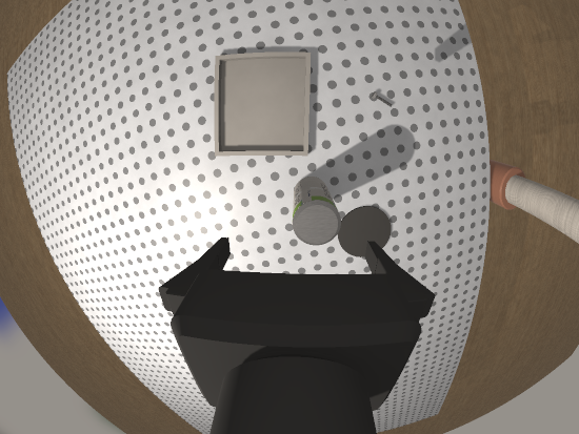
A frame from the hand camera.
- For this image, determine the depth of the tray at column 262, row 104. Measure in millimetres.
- Around 340 mm.
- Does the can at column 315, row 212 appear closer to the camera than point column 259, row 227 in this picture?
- Yes.
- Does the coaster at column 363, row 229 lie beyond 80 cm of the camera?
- No.
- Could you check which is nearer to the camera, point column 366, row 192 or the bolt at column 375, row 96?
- The bolt at column 375, row 96 is closer.
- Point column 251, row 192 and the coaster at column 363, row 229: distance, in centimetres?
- 19.5 cm or so.
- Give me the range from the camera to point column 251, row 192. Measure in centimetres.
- Maybe 39.2 cm.
